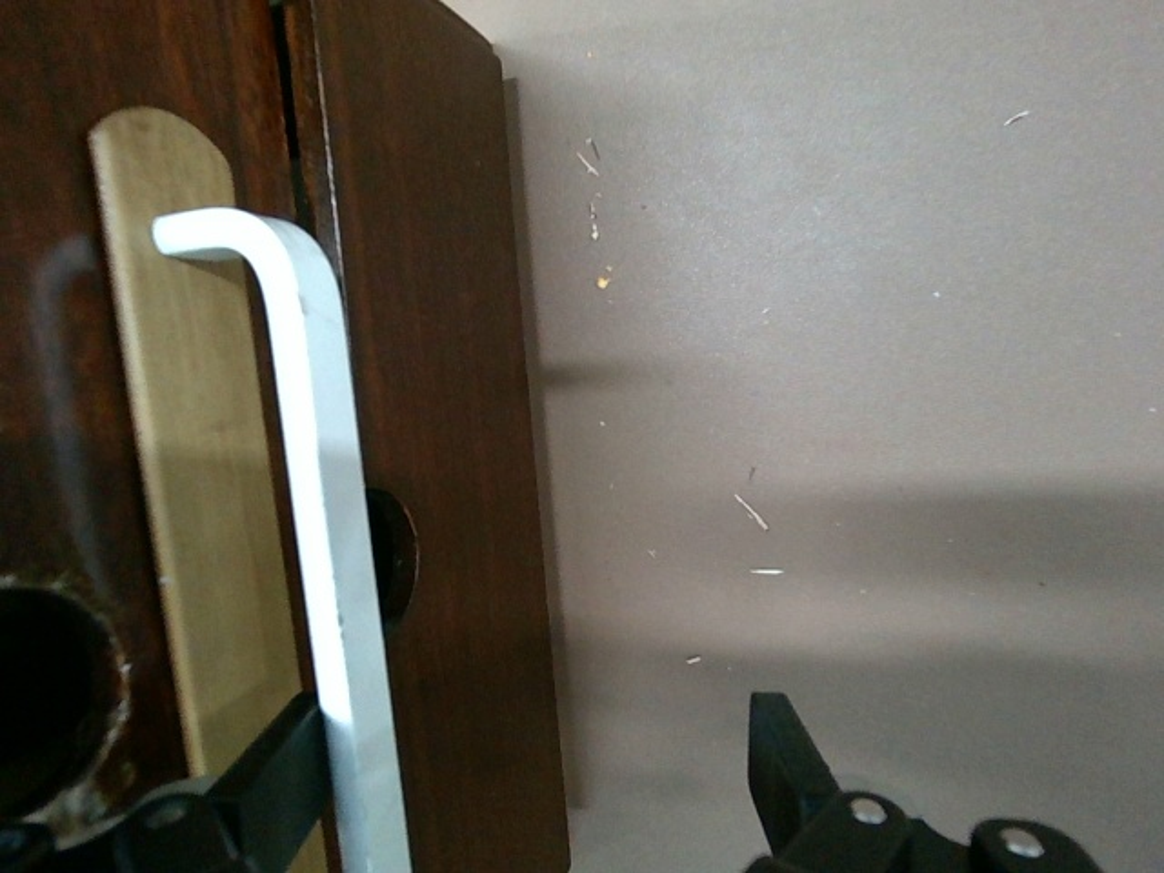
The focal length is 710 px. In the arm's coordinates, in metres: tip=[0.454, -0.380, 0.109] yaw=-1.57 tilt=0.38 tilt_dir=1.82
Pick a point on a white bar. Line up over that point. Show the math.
White bar: pixel (328, 544)
Where the gripper would land: (668, 554)
Gap right in the picture ≈ -0.026 m
Gap up in the picture ≈ 0.050 m
Picture right, in the arm's axes = (cos(yaw), sin(yaw)) = (cos(-1.57), sin(-1.57)) = (0.001, -1.000)
Picture up, in the arm's axes = (-sin(yaw), cos(yaw)) = (1.000, 0.001)
Move = gap right × picture right + gap up × picture up = -0.026 × (0.001, -1.000) + 0.050 × (1.000, 0.001) = (0.050, 0.026) m
Target = tip + move = (0.454, -0.380) + (0.050, 0.026) = (0.504, -0.354) m
Length of the move = √(0.050² + 0.026²) = 0.056 m
Lined up before the move (within 0.02 m)? 0.056 ≥ 0.02, so no
